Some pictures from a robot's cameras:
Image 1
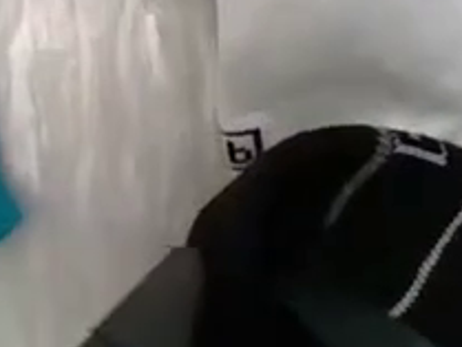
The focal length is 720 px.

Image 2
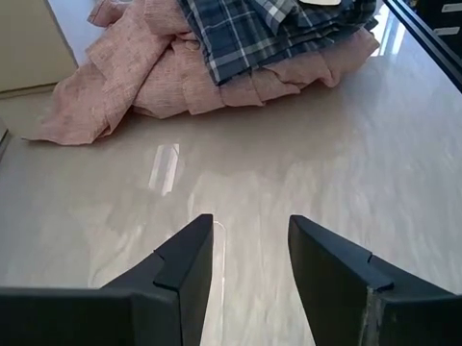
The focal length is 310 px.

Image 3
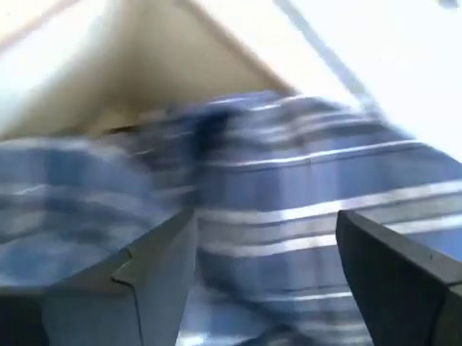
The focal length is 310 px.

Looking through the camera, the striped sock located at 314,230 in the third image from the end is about 0.11 meters away.
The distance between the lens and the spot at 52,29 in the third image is 0.16 meters.
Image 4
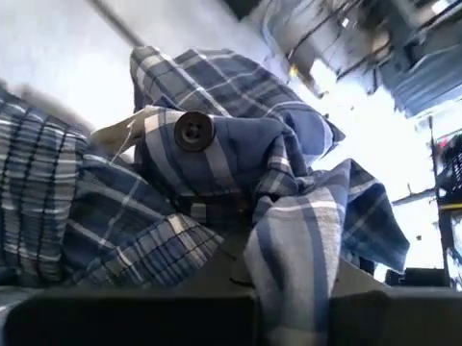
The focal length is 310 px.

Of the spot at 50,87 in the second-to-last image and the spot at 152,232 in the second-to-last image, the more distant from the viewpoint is the spot at 50,87 in the second-to-last image.
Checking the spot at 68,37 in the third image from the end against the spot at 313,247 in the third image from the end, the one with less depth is the spot at 313,247 in the third image from the end.
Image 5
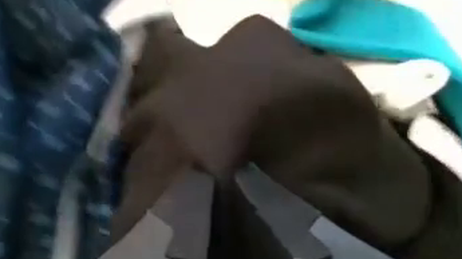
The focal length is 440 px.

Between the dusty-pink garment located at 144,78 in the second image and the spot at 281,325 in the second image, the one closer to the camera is the spot at 281,325 in the second image.
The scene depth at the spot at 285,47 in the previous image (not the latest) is 2.92 meters.
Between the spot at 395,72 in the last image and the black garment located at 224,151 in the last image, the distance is 0.10 meters.
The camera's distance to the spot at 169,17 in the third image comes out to 0.21 meters.
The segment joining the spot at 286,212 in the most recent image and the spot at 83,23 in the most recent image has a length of 0.15 meters.
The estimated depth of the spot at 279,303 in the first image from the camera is 0.09 meters.
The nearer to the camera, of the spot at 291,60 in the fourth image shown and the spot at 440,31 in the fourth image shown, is the spot at 291,60 in the fourth image shown.
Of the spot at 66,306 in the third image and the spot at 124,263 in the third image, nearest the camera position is the spot at 66,306 in the third image.
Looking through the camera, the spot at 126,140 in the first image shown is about 0.13 meters away.
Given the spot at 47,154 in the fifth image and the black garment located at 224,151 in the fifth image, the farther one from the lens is the spot at 47,154 in the fifth image.
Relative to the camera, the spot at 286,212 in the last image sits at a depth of 0.08 meters.
